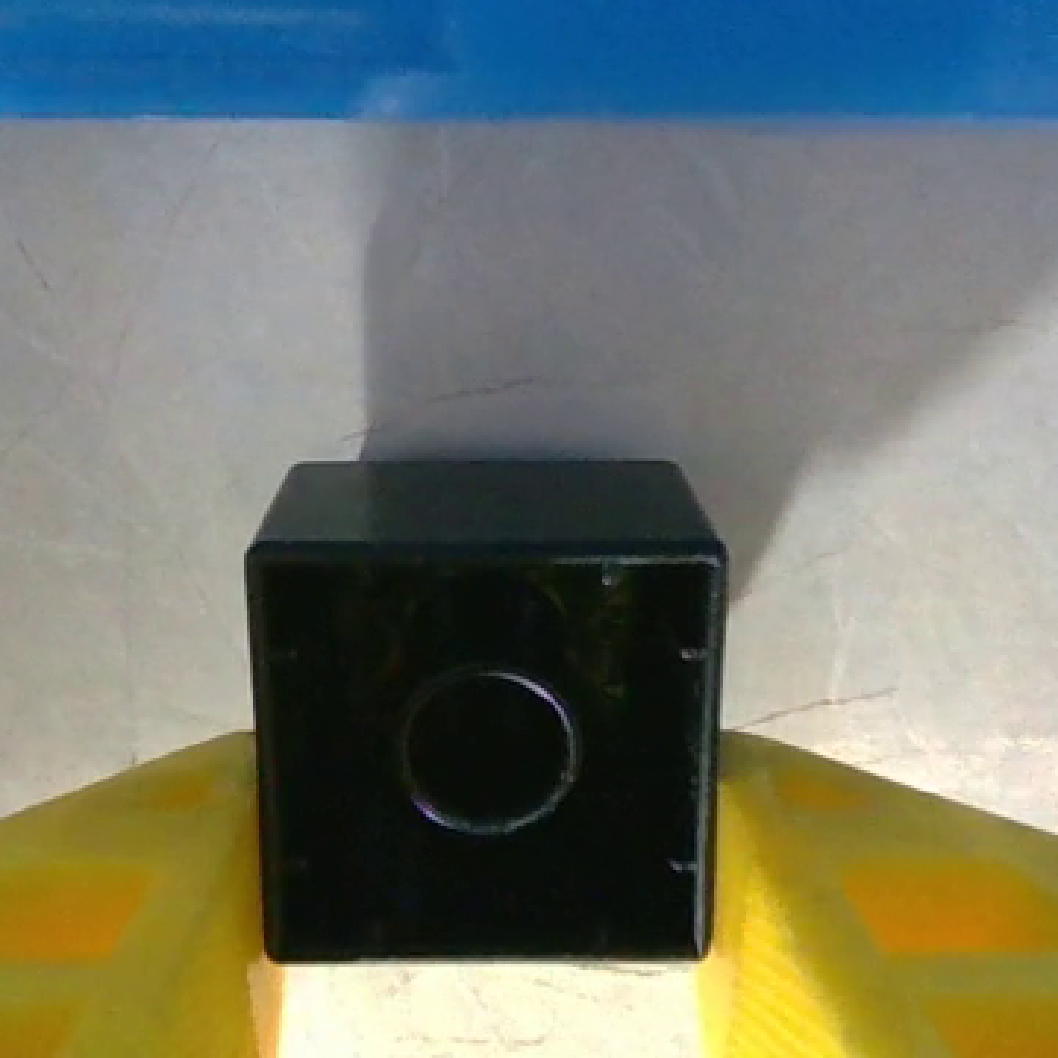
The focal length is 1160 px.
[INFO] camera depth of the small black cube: 8cm
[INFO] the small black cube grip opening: 3cm
